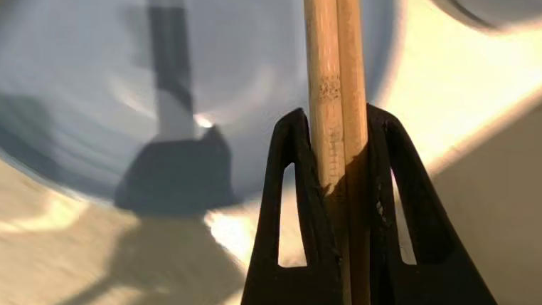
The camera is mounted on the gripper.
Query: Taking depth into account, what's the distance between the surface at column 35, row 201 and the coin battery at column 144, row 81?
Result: not in the image
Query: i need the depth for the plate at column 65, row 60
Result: 7.9 in
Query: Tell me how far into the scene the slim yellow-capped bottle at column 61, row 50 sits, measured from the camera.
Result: no slim yellow-capped bottle in this image
